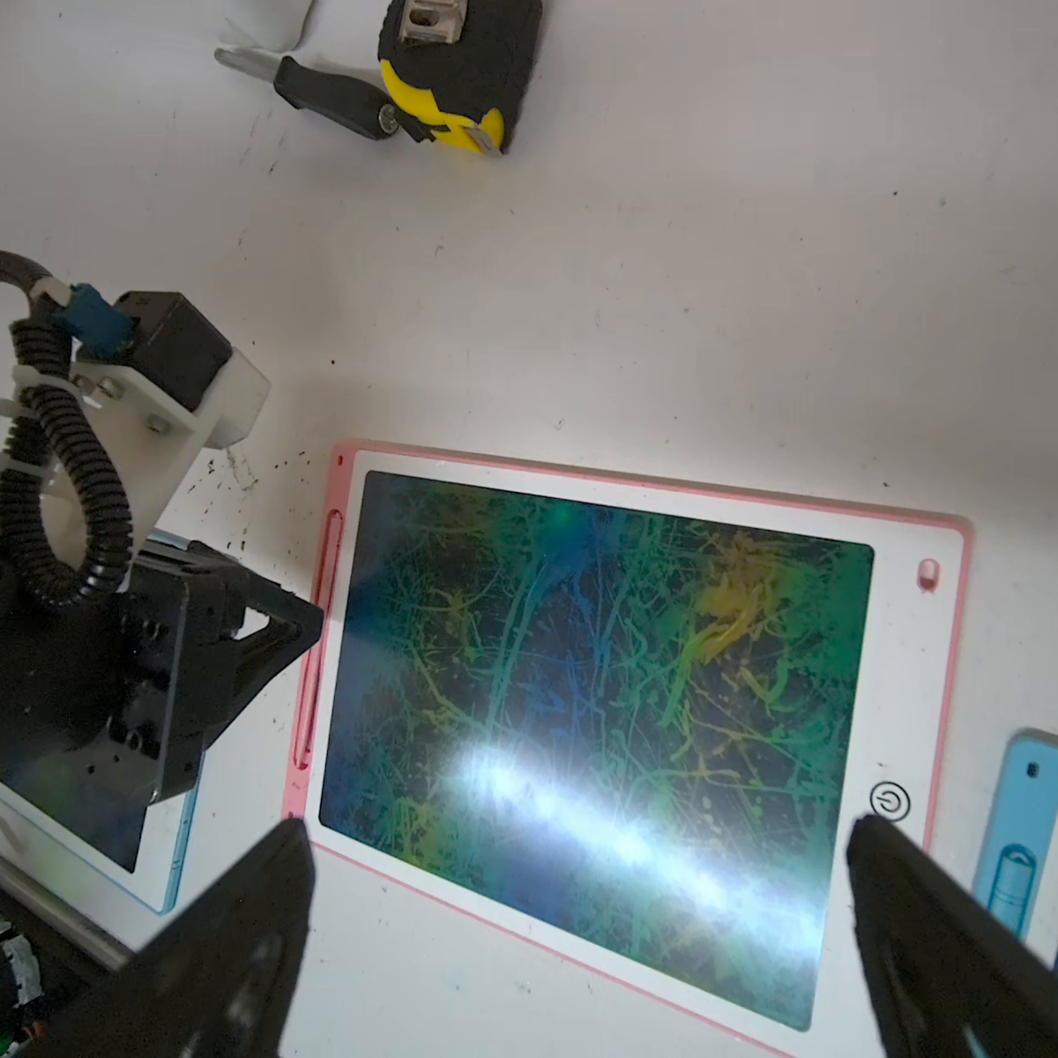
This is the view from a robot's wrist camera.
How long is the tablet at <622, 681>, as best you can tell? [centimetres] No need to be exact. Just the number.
28
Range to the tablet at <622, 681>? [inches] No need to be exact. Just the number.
10
